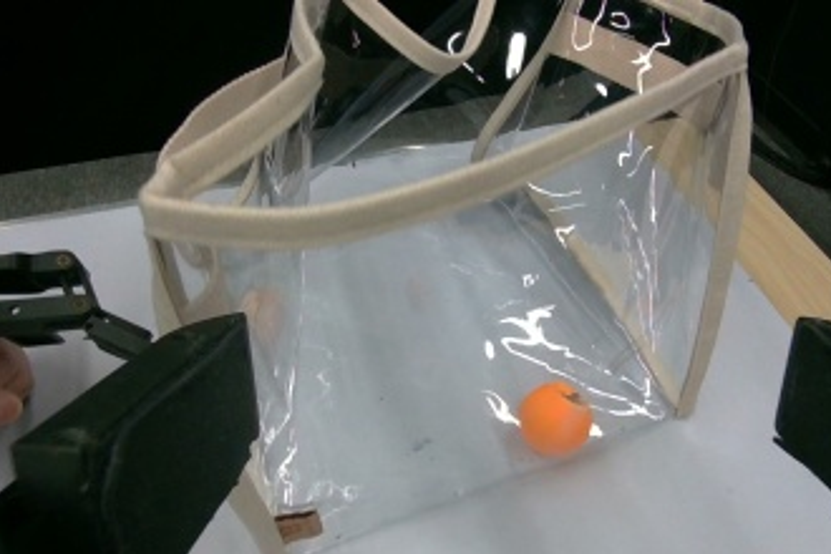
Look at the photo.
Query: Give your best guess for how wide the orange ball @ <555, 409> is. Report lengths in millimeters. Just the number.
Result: 39
